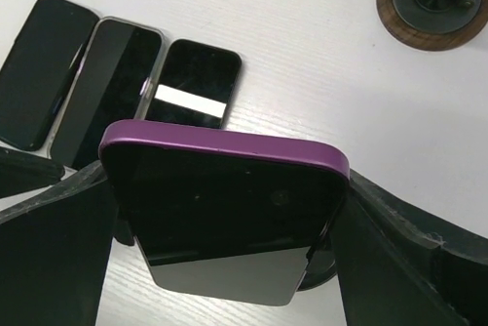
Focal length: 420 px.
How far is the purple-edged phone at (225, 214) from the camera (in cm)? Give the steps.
Real span ≈ 6.7 cm
Edges: (118, 201), (326, 227)
Apparent span = √((326 - 118)² + (227 - 201)²) = 210 px
Distance from the camera = focal length · real span / apparent span = 420 · 6.7 / 210 = 13.4 cm
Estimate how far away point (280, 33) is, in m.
0.381
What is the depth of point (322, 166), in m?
0.112
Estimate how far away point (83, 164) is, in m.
0.384
